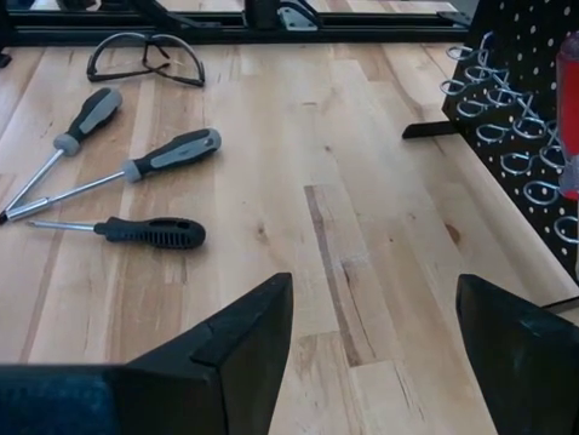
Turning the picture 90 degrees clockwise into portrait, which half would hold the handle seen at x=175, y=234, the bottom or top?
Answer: Top
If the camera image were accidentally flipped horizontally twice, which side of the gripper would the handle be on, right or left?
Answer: Left
